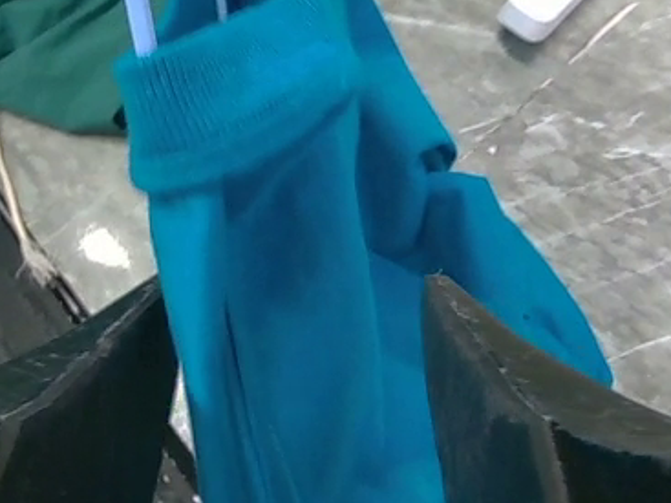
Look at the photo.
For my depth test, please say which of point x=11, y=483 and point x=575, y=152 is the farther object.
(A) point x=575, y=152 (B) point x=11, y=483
(A) point x=575, y=152

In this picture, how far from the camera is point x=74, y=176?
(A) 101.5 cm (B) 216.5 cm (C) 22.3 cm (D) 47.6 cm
(D) 47.6 cm

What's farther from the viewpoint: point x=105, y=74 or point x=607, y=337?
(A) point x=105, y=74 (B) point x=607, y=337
(A) point x=105, y=74

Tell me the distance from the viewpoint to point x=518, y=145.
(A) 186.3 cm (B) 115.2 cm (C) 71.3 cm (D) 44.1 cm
(D) 44.1 cm

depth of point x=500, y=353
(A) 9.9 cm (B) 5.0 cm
(A) 9.9 cm

